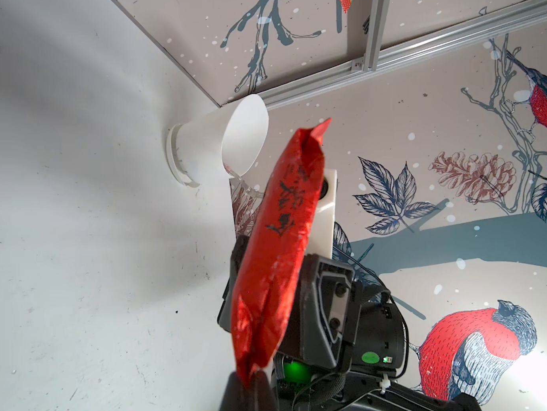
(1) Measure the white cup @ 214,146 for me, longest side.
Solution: It's about 20.4 centimetres long.
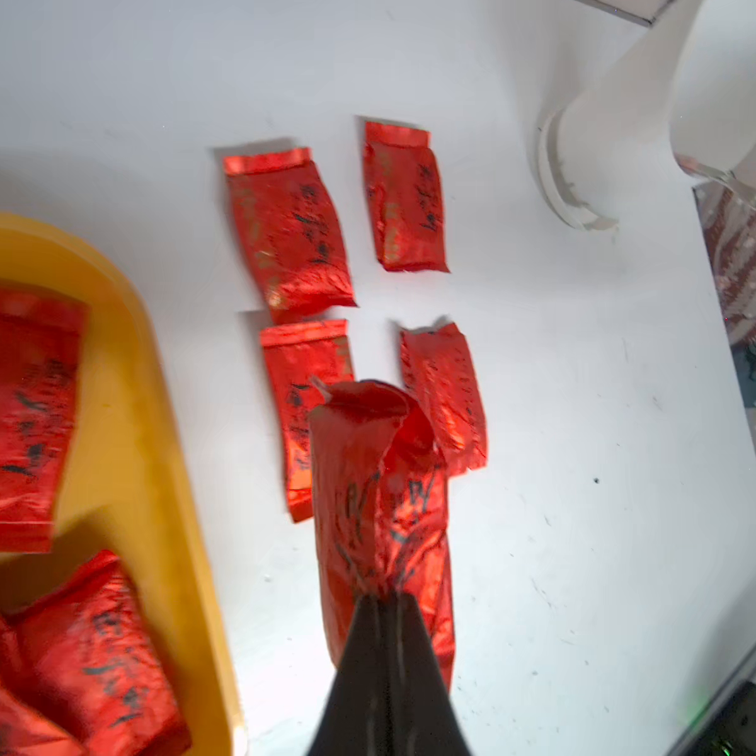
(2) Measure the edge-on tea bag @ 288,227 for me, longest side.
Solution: It's about 9.4 centimetres long.
